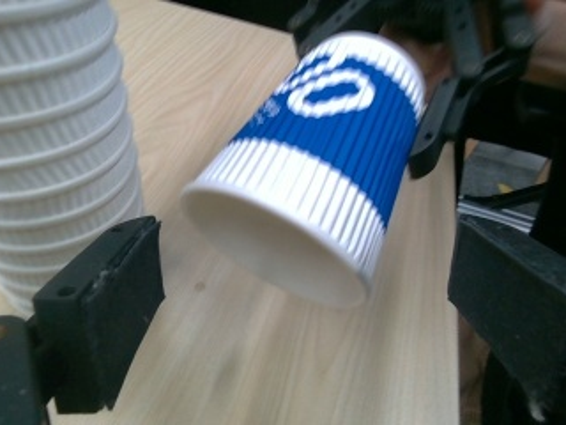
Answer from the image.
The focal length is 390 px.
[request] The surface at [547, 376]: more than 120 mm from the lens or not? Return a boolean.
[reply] False
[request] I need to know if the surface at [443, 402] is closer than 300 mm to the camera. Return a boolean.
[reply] True
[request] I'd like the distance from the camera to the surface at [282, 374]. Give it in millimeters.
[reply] 195 mm
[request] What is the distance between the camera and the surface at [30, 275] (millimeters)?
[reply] 162 mm
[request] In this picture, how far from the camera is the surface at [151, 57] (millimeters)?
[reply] 404 mm
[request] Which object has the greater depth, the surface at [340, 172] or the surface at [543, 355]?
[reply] The surface at [340, 172]
